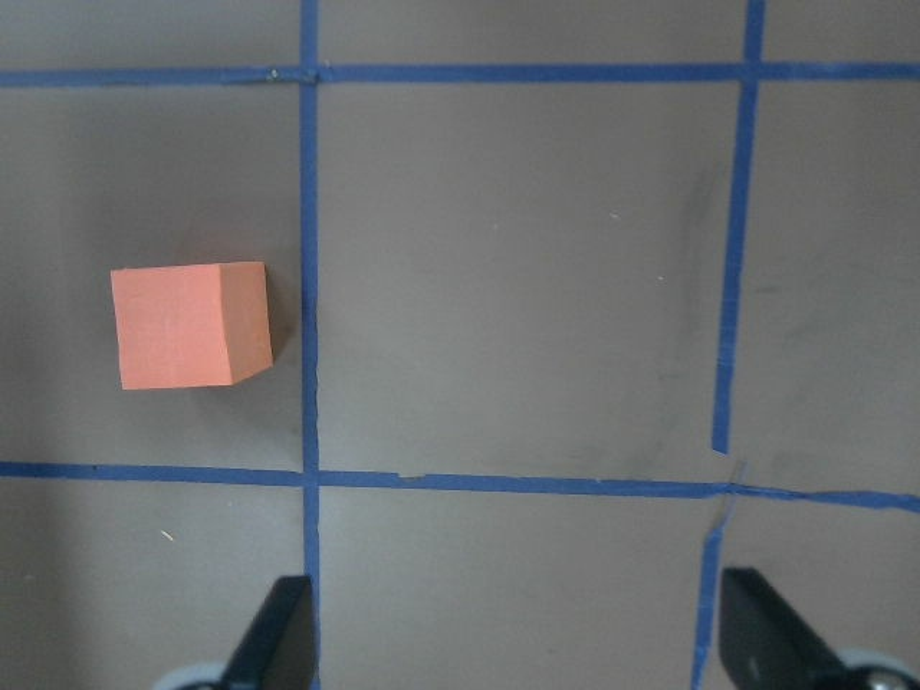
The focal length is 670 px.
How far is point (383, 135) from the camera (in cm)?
37.6
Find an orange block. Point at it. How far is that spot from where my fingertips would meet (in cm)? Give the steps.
Where the fingertips would meet: pixel (512, 587), depth ~ 16.0 cm
Orange block: pixel (193, 322), depth ~ 33.6 cm
Forward = object depth - fingertip depth = 33.6 - 16.0 = 17.6 cm
Right of the fingertips ~ -14.8 cm
Down from the fingertips ~ -7.0 cm
Distance = sqrt(forward**2 + right**2 + down**2) = sqrt(17.6**2 + (-14.8)**2 + (-7.0)**2) = 24.0 cm
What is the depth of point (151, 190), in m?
0.390
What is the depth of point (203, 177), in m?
0.387
